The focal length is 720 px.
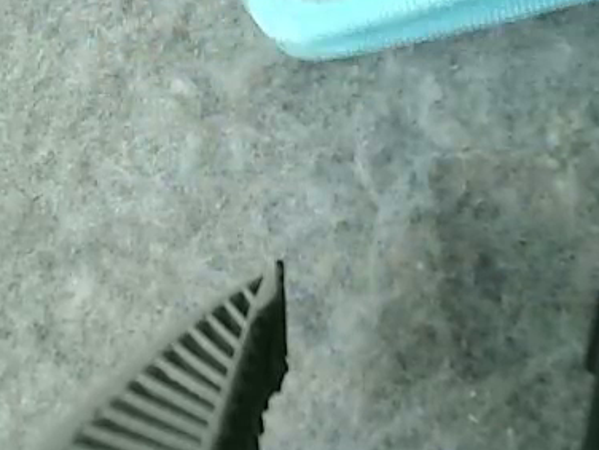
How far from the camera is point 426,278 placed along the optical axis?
0.149 m

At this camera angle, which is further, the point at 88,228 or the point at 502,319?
the point at 88,228

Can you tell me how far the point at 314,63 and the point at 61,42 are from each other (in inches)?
3.23

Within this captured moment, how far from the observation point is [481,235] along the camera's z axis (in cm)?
14.5

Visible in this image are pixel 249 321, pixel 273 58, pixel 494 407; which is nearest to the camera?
pixel 249 321

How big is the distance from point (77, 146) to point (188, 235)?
0.046 m

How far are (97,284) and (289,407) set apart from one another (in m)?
0.061

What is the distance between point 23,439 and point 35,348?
0.022 meters

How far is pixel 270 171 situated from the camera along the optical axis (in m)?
0.170

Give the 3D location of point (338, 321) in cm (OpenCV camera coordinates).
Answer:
(0.8, 2.1, 15.6)

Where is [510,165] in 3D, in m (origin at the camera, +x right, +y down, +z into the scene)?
(0.043, -0.012, 0.145)

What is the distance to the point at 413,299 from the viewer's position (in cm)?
14.9

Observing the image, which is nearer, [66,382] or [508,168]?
[508,168]

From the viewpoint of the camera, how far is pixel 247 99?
0.176 meters

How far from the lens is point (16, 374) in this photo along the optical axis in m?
0.192

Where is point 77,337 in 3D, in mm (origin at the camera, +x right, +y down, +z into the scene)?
(-55, 27, 185)

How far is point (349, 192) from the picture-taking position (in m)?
0.160

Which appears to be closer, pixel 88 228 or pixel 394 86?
pixel 394 86

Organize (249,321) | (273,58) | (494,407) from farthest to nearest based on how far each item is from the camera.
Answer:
(273,58), (494,407), (249,321)

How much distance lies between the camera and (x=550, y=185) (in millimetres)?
141

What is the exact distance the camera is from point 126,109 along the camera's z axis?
19.3 cm

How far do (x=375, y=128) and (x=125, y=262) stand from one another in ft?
0.235

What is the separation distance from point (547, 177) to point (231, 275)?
74 millimetres
